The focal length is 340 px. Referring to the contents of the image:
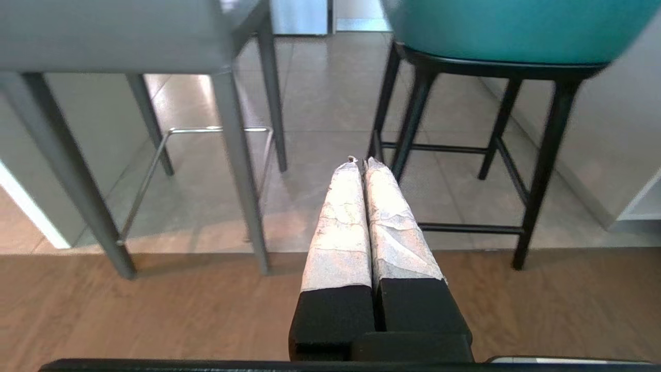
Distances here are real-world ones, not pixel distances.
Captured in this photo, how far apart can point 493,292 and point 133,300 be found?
0.87m

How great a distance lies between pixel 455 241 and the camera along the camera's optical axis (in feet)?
3.04

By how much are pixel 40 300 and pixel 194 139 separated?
690 mm

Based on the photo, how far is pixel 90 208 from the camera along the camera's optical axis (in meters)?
0.67

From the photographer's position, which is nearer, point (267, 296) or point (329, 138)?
point (267, 296)

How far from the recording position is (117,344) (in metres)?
0.70

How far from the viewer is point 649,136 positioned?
76.4cm

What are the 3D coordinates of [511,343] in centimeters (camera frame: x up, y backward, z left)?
(-33.5, -72.2, -39.4)

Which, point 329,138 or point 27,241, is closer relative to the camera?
point 27,241

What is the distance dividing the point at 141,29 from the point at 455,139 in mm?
1127

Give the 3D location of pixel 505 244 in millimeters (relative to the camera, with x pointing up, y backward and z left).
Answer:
(-149, -921, -483)

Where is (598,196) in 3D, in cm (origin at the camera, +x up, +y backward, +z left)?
(-1.7, -90.9, -73.8)

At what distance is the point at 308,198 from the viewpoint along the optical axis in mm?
1041

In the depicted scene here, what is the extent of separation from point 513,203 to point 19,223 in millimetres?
1468

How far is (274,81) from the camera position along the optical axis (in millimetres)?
905

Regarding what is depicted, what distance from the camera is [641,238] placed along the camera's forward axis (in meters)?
0.94

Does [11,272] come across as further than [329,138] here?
No

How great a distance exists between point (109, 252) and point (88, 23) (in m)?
0.50

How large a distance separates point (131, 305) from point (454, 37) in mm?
863

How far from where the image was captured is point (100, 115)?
99.1 centimetres

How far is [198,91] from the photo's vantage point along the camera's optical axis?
1.53 m
